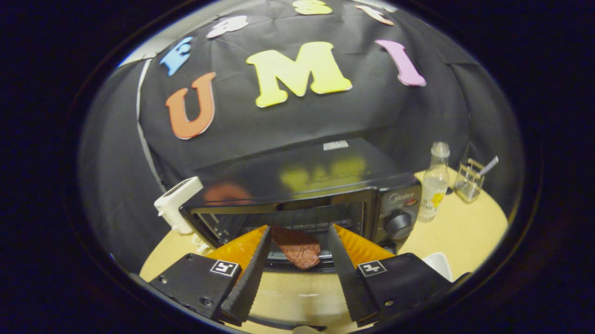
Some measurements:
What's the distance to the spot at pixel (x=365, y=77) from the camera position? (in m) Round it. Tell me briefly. Relative to the camera, the spot at pixel (x=365, y=77) sits at a depth of 0.41 m.
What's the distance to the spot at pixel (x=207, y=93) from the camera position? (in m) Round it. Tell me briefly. Relative to the camera, the spot at pixel (x=207, y=93) sits at a depth of 0.46 m.
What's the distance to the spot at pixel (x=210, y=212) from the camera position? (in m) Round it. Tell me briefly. Relative to the camera, the spot at pixel (x=210, y=212) sits at a depth of 0.17 m.
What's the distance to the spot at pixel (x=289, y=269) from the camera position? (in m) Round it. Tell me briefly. Relative to the camera, the spot at pixel (x=289, y=269) sits at a depth of 0.21 m.
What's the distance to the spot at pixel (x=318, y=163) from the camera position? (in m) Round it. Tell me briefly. Relative to the camera, the spot at pixel (x=318, y=163) sits at a depth of 0.23 m.
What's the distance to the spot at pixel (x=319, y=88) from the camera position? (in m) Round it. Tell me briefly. Relative to the camera, the spot at pixel (x=319, y=88) sits at a depth of 0.45 m.
